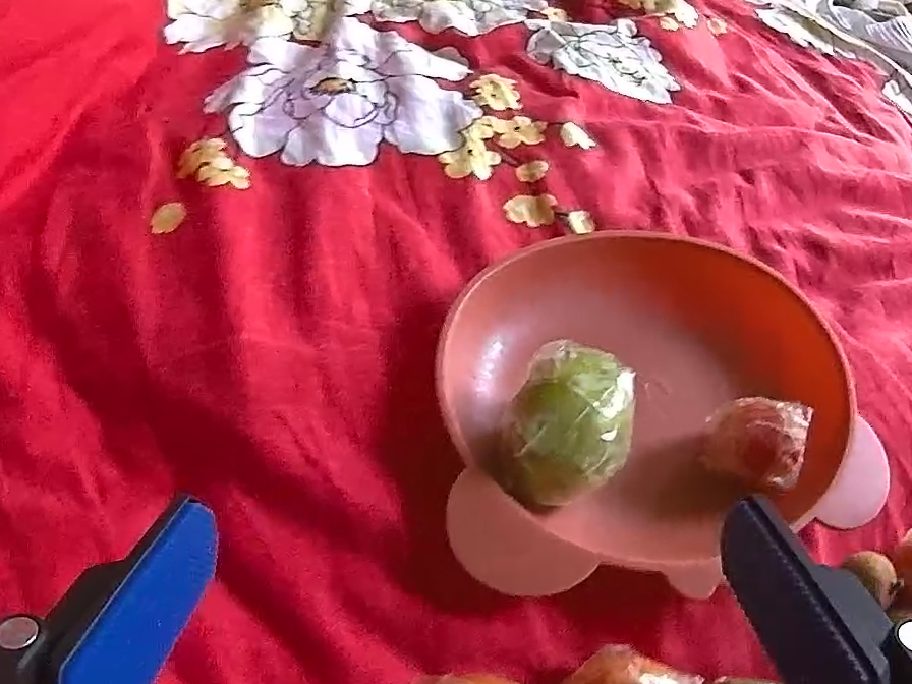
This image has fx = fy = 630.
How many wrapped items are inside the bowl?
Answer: two items
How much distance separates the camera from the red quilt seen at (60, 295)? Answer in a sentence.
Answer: The distance between the lens and the red quilt seen at (60, 295) is 8.4 in.
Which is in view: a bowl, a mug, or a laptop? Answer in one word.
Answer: bowl
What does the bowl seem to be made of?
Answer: plastic or silicone
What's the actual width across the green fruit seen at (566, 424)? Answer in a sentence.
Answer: In reality, the green fruit seen at (566, 424) is 1.6 in wide.
